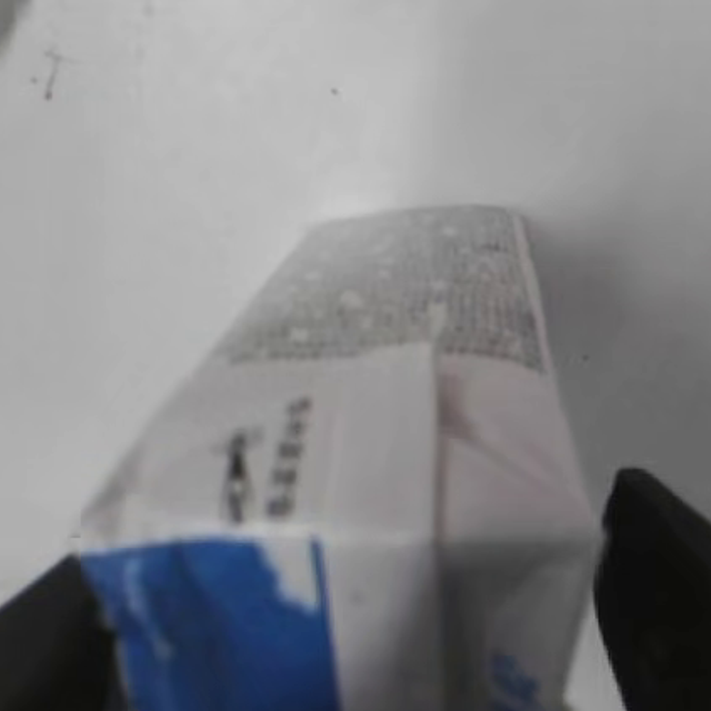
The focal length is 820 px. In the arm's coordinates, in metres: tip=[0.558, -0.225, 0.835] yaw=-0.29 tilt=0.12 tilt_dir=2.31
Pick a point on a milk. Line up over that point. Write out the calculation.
Milk: at (421, 505)
Where the gripper would land: (417, 419)
Error right in the image ≈ 0.006 m
Error up in the image ≈ 0.038 m (measured parallel to the ground, though from here the point appears below the landing spot)
Image right, in the arm's axes = (cos(yaw), sin(yaw)) = (cos(-0.29), sin(-0.29)) = (0.958, -0.286)
Image up, in the arm's axes = (-sin(yaw), cos(yaw)) = (0.286, 0.958)
Move = error right × image right + error up × image up = 0.006 × (0.958, -0.286) + 0.038 × (0.286, 0.958) = (0.017, 0.035) m
New position = tip + move = (0.558, -0.225) + (0.017, 0.035) = (0.575, -0.190) m
Distance to move = √(0.017² + 0.035²) = 0.039 m
Already lined up (within 0.02 m)? 0.039 ≥ 0.02, so no
